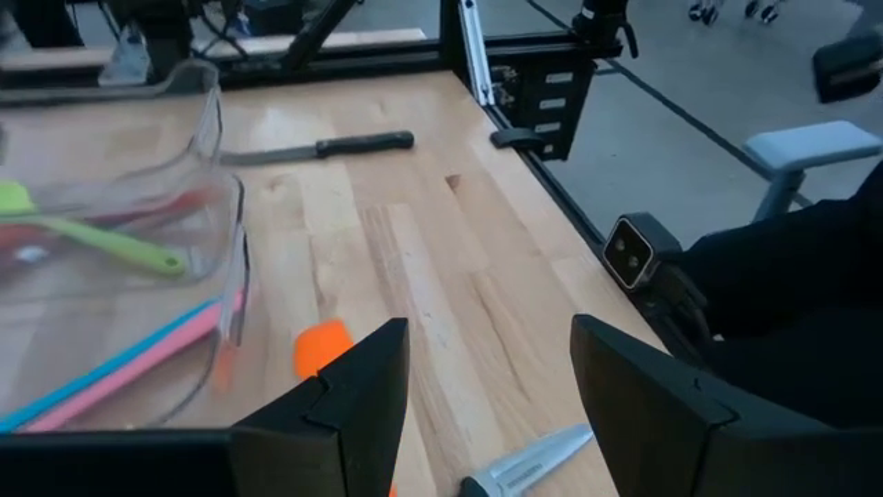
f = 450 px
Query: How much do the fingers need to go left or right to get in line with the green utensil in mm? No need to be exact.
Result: Left 253mm.
